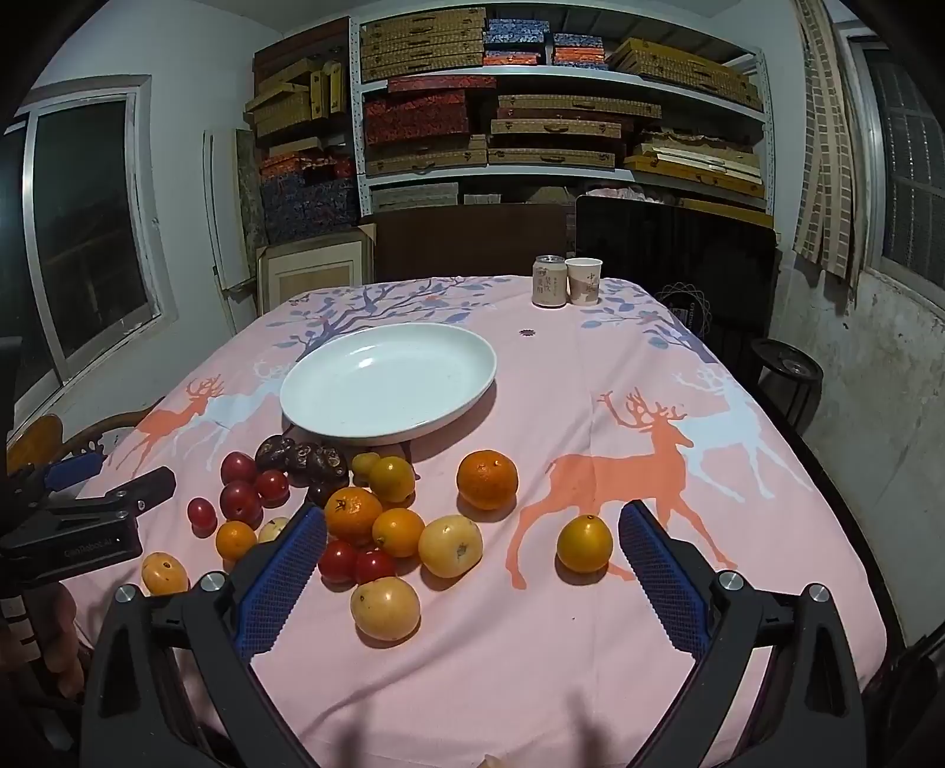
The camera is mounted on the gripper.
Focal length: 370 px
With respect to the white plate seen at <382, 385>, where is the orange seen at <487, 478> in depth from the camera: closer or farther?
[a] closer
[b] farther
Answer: [a]
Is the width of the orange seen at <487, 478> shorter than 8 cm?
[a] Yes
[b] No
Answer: [a]
